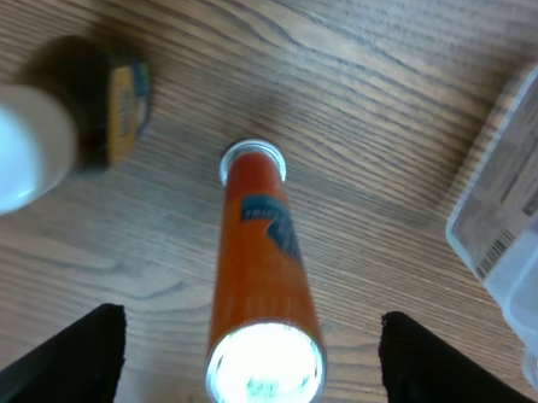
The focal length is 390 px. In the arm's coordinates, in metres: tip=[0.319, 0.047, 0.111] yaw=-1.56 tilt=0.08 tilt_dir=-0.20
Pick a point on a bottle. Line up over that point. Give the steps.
Bottle: at (52, 124)
Going straight down, the gripper lands at: (247, 325)
Offset right in the picture ≈ -0.051 m
Offset up in the picture ≈ 0.044 m
Picture right, in the arm's axes = (cos(yaw), sin(yaw)) = (cos(-1.56), sin(-1.56)) = (0.011, -1.000)
Picture up, in the arm's axes = (-sin(yaw), cos(yaw)) = (1.000, 0.011)
Move = offset right × picture right + offset up × picture up = -0.051 × (0.011, -1.000) + 0.044 × (1.000, 0.011) = (0.043, 0.051) m
Target = tip + move = (0.319, 0.047) + (0.043, 0.051) = (0.362, 0.098) m
Length of the move = √(0.043² + 0.051²) = 0.067 m
Already lined up (within 0.02 m)? 0.067 ≥ 0.02, so no
